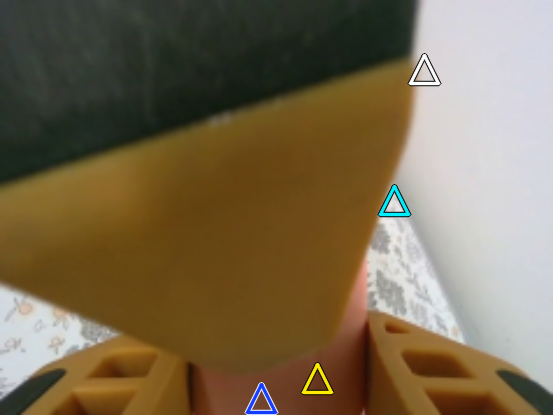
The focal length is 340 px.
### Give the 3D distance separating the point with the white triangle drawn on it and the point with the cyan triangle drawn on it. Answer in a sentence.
In the real scene, the point with the white triangle drawn on it and the point with the cyan triangle drawn on it are separated by 0.255 m, point to point.

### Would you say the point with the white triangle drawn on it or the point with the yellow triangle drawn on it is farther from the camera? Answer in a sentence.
Comparing the point with the yellow triangle drawn on it and the point with the white triangle drawn on it, the more distant object is the point with the white triangle drawn on it.

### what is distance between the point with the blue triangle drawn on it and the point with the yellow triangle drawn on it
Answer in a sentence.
A string stretched from the point with the blue triangle drawn on it to the point with the yellow triangle drawn on it would measure 0.014 m.

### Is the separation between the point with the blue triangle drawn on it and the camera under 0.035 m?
no

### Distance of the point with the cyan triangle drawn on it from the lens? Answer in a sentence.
Seen from the camera, the point with the cyan triangle drawn on it lies at a depth of 0.623 m.

